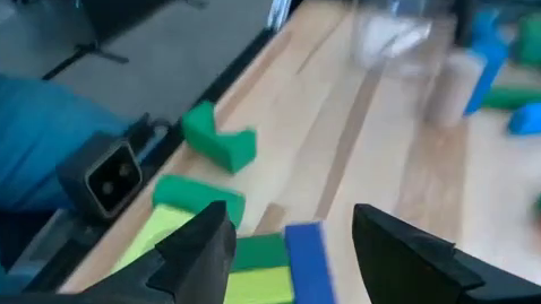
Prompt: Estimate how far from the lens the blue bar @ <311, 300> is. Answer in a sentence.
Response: Relative to the camera, the blue bar @ <311, 300> sits at a depth of 0.21 meters.

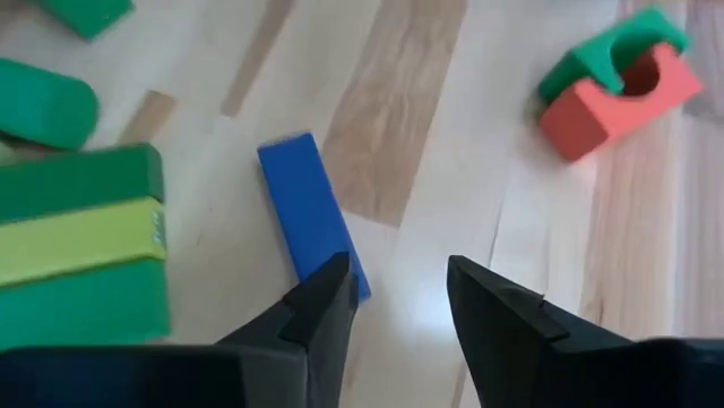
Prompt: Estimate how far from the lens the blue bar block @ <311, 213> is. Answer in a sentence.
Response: Relative to the camera, the blue bar block @ <311, 213> sits at a depth of 0.15 meters.

